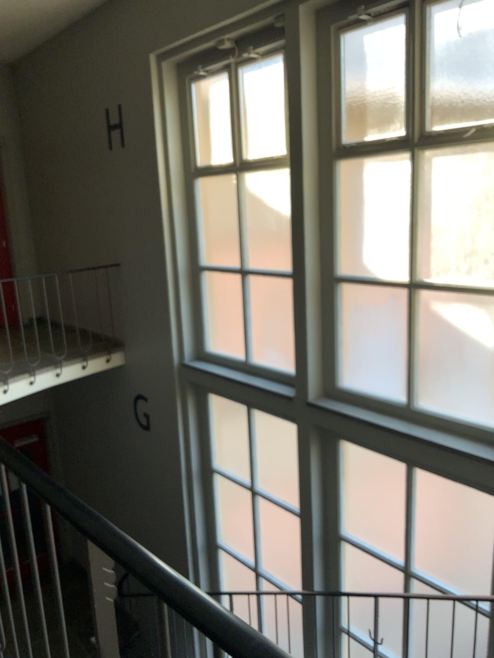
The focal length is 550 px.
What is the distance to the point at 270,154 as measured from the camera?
435 cm

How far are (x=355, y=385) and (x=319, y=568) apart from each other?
1538 millimetres

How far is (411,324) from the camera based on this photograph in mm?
3582

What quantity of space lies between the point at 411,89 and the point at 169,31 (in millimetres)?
2263

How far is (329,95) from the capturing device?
3703mm

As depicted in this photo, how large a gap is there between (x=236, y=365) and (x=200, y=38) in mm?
2652

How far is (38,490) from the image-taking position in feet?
4.02

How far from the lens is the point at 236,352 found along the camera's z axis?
191 inches

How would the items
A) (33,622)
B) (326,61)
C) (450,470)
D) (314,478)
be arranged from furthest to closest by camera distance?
(314,478) > (326,61) > (450,470) > (33,622)

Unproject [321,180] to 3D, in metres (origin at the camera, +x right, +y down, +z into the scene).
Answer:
(0.51, -1.02, 3.82)

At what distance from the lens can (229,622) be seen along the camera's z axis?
757 mm

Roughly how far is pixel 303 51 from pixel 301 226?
1.14 m

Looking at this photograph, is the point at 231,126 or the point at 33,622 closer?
the point at 33,622

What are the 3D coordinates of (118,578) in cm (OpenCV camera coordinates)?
(-24, 47, 103)

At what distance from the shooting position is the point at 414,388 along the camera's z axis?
366 cm

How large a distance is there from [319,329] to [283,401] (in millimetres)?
730

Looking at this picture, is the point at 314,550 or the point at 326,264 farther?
the point at 314,550

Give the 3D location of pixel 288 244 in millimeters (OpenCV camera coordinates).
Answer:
(304, -629, 4199)

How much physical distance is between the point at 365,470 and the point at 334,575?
875mm

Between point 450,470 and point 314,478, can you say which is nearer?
point 450,470

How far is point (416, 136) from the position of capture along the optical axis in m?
3.30

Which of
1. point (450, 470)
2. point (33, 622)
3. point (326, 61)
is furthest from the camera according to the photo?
point (326, 61)

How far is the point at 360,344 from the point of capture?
4.14 m
